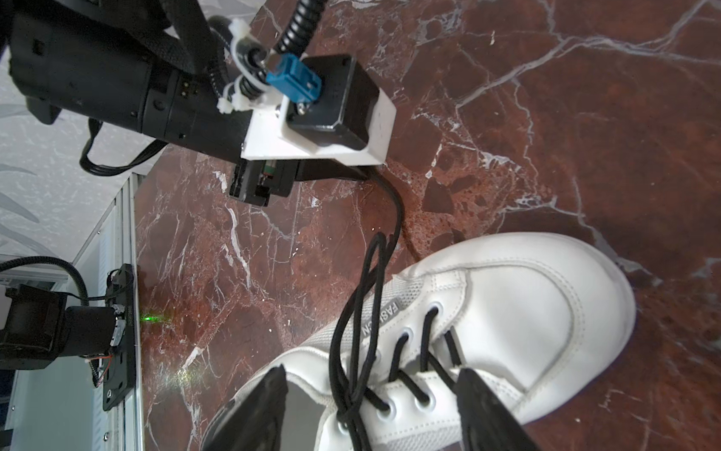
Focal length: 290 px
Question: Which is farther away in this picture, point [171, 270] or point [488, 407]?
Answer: point [171, 270]

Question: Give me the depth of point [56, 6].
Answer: ~13.0 cm

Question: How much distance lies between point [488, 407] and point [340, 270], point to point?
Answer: ~18.8 cm

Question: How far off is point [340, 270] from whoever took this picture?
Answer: ~25.4 cm

